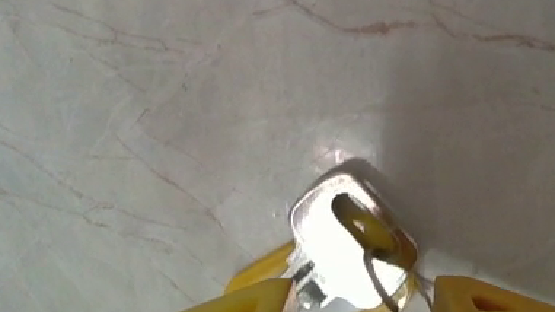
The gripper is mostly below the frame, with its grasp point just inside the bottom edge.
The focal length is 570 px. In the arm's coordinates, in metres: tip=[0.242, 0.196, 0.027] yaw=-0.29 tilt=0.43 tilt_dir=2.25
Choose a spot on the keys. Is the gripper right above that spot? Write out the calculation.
Keys: pixel (350, 252)
Where the gripper would land: (390, 267)
Offset right in the image ≈ -0.008 m
Offset up in the image ≈ 0.002 m
Image right, in the arm's axes = (cos(yaw), sin(yaw)) = (cos(-0.29), sin(-0.29)) = (0.958, -0.286)
Image up, in the arm's axes = (-sin(yaw), cos(yaw)) = (0.286, 0.958)
Move = offset right × image right + offset up × image up = -0.008 × (0.958, -0.286) + 0.002 × (0.286, 0.958) = (-0.007, 0.004) m
Target = tip + move = (0.242, 0.196) + (-0.007, 0.004) = (0.235, 0.200) m
Distance to move = √((-0.007)² + 0.004²) = 0.008 m
Lined up (within 0.02 m)? 0.008 < 0.02, so yes
